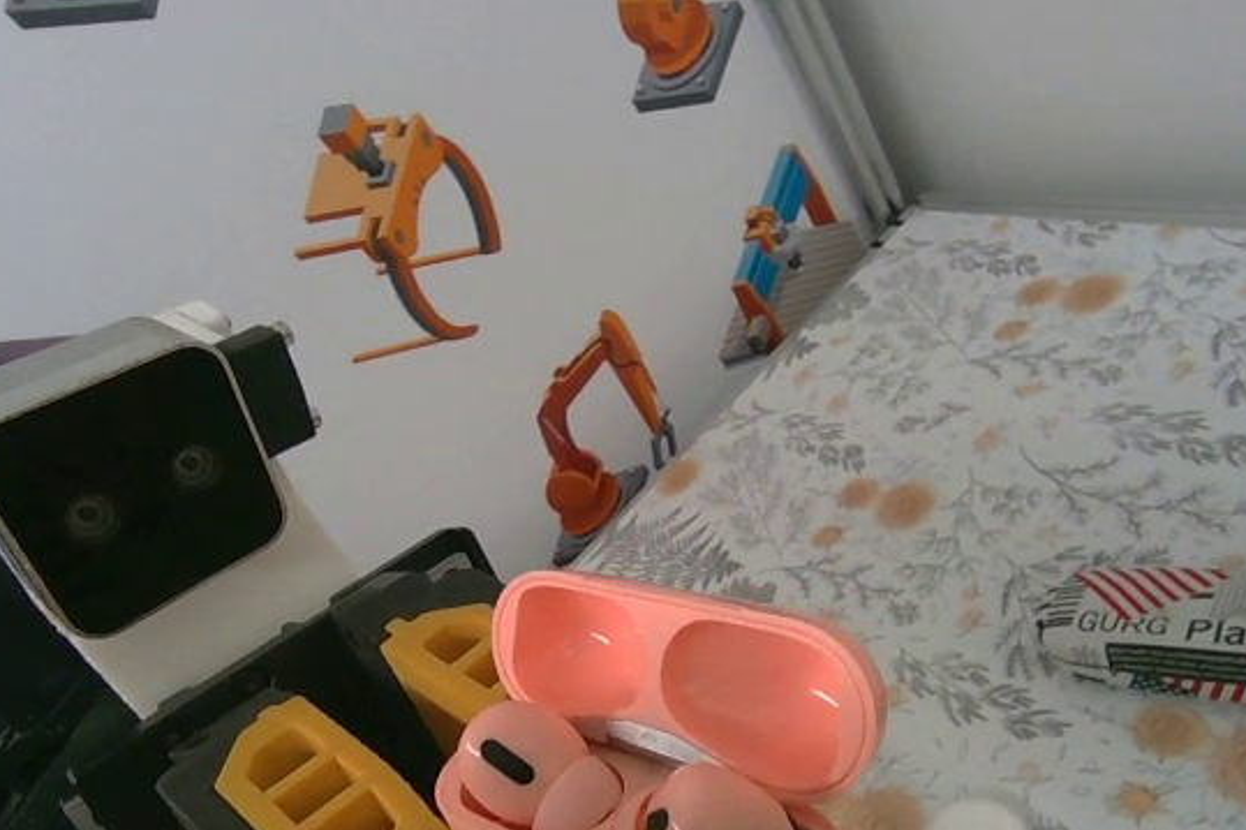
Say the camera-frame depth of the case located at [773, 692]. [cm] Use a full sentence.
The distance between the lens and the case located at [773, 692] is 10.9 centimetres.
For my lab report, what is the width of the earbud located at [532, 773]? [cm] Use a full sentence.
The earbud located at [532, 773] measures 2.1 centimetres across.
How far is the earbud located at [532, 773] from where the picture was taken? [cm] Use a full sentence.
Measured from the camera, the earbud located at [532, 773] is 11.5 centimetres away.
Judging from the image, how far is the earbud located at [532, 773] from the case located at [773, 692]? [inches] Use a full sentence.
The Euclidean distance from the earbud located at [532, 773] to the case located at [773, 692] measures 1.3 inches.
